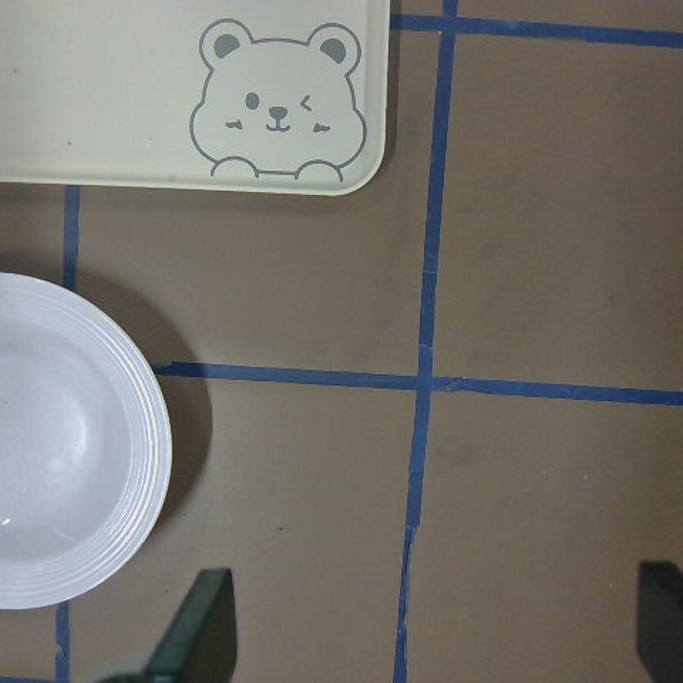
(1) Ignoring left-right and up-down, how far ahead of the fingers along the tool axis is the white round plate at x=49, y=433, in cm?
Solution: 29.0
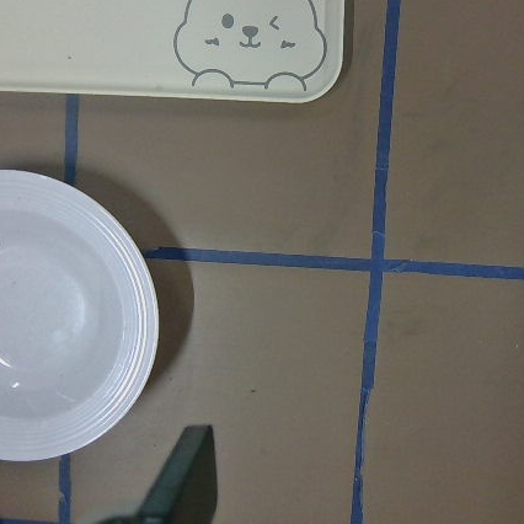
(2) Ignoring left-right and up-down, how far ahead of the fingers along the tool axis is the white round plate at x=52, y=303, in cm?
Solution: 29.0
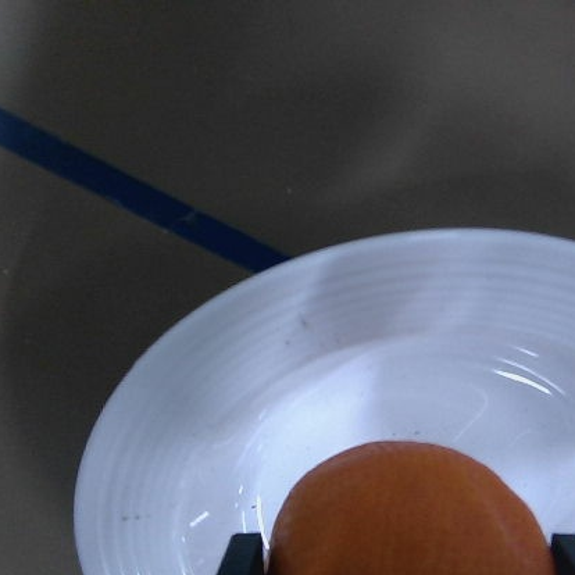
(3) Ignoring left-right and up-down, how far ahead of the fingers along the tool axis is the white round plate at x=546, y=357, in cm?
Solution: 3.6
